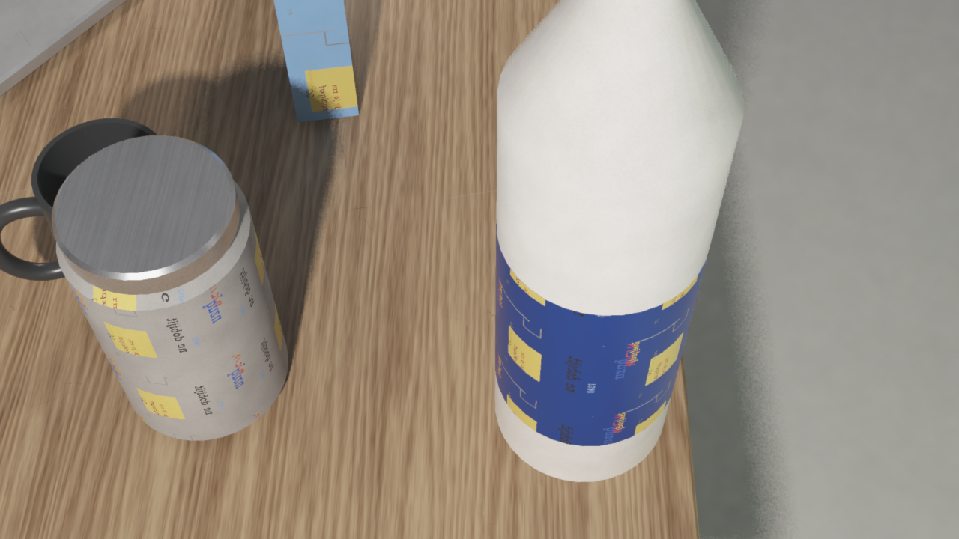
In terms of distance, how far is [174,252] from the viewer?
49.9cm

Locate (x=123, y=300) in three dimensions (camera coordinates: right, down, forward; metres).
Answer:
(-0.149, 0.013, 0.507)

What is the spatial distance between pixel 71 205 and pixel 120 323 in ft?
0.177

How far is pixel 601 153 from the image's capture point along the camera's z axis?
0.403 meters

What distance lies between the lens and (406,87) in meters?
0.750

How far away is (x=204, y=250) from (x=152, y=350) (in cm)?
6.3

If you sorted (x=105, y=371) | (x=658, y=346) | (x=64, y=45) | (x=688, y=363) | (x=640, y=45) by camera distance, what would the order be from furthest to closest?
(x=688, y=363)
(x=64, y=45)
(x=105, y=371)
(x=658, y=346)
(x=640, y=45)

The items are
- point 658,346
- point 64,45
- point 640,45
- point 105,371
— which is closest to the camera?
point 640,45

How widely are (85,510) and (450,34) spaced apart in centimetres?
36.9

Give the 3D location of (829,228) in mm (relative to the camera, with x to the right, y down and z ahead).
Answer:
(472, -55, 1633)

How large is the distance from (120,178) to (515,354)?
18.8 cm

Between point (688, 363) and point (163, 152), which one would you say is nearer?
point (163, 152)

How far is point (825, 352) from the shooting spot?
1.523m

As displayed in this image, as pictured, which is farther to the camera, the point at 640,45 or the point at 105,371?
the point at 105,371

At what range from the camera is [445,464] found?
0.606 meters

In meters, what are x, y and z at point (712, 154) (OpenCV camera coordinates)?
(0.079, -0.039, 0.413)

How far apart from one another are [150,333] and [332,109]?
0.247m

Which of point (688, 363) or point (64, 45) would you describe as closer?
point (64, 45)

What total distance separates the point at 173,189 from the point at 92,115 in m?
0.252

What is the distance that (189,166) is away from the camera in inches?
20.68

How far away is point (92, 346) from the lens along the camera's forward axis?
64.6cm

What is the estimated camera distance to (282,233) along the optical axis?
0.688 m

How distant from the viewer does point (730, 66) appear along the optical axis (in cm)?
42.6
